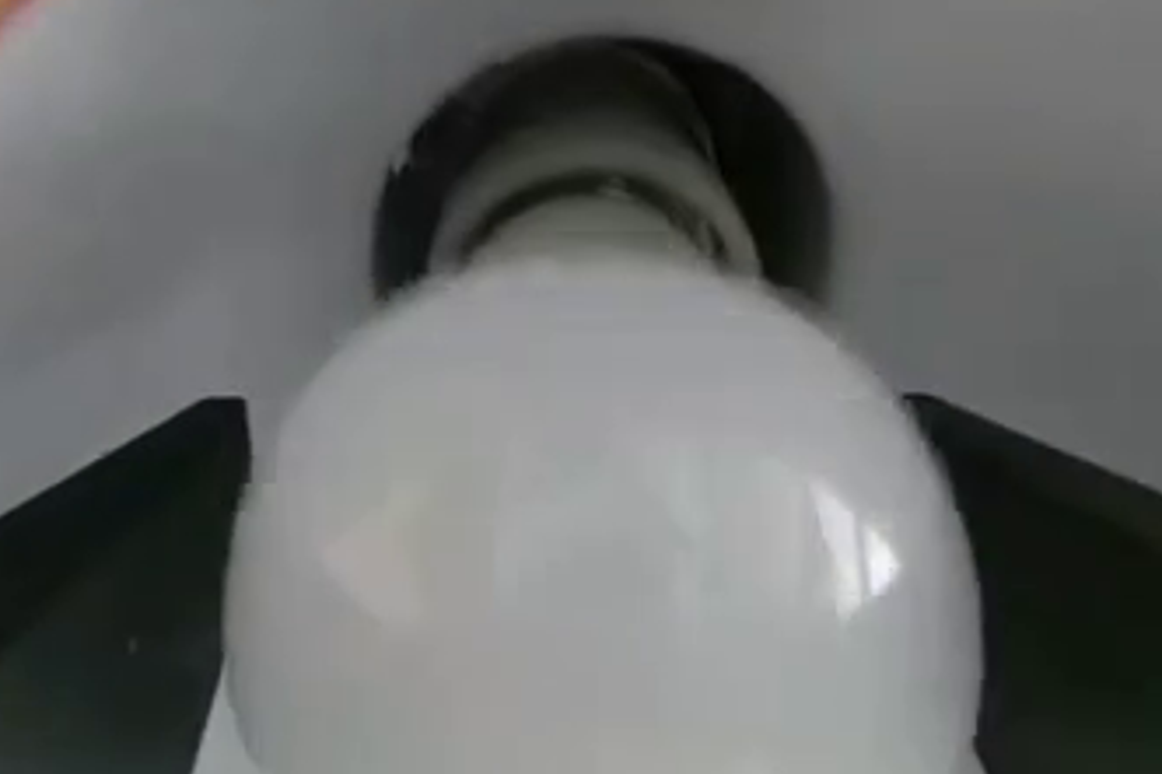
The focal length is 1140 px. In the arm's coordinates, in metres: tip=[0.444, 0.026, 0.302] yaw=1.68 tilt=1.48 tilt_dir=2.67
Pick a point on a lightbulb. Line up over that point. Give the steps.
Lightbulb: pixel (603, 534)
Where the gripper would land: left of the image
Error right in the image: about -0.028 m (as if seen from straight overhead; perspective puts the point's pixel right of the landing spot)
Error up in the image: about -0.021 m
Image right, in the arm's axes = (cos(yaw), sin(yaw)) = (cos(1.68), sin(1.68)) = (-0.109, 0.994)
Image up, in the arm's axes = (-sin(yaw), cos(yaw)) = (-0.994, -0.109)
Move = error right * image right + error up * image up = -0.028 * (-0.109, 0.994) + (-0.021) * (-0.994, -0.109) = (0.024, -0.026) m
Target = tip + move = (0.444, 0.026) + (0.024, -0.026) = (0.468, 0.000) m
Length of the move = sqrt(0.024^2 + (-0.026)^2) = 0.035 m
Lined up already (within 0.02 m)? 0.035 >= 0.02, so no
